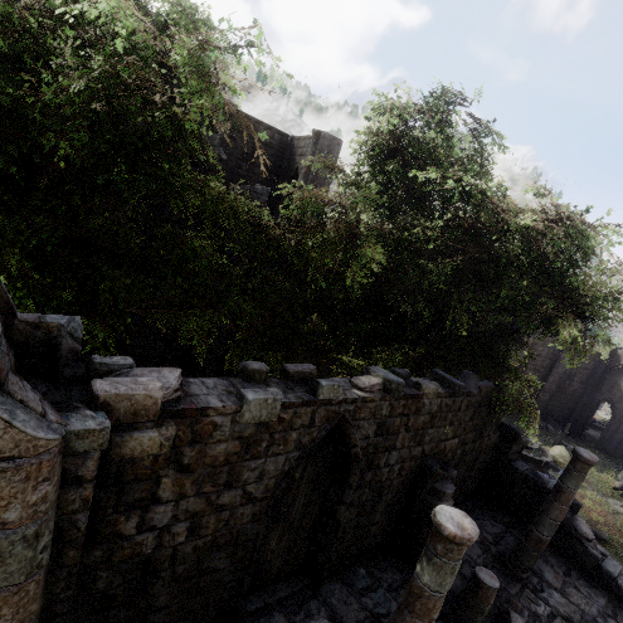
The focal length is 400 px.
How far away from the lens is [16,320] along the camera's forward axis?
406 cm

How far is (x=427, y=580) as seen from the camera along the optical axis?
4994mm

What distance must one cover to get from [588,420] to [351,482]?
129 feet

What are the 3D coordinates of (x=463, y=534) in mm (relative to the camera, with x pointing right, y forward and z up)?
(1947, 4796, -2844)

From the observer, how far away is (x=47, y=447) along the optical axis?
3.29 meters

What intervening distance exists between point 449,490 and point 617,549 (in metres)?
14.6

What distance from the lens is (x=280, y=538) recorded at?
7302 mm

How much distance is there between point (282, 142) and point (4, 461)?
88.6ft

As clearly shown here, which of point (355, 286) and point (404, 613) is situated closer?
point (404, 613)

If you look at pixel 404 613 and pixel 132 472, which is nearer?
pixel 132 472

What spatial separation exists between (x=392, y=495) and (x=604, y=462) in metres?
32.2

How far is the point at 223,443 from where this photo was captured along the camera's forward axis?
5215mm

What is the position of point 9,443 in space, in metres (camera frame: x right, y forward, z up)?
(-2.23, 3.07, -0.99)

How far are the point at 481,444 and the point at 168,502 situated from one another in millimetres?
9713

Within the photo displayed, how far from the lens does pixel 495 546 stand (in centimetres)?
1122

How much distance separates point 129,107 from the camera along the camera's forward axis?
19.6 ft

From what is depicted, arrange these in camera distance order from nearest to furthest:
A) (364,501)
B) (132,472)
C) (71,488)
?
(71,488) < (132,472) < (364,501)

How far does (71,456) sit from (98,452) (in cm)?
23

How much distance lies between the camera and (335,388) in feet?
20.8

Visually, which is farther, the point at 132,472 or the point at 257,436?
the point at 257,436

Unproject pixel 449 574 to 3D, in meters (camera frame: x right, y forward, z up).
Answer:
(1.82, 4.91, -3.46)

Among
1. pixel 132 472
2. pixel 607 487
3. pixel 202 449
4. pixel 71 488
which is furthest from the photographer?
pixel 607 487

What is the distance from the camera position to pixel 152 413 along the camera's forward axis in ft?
14.4
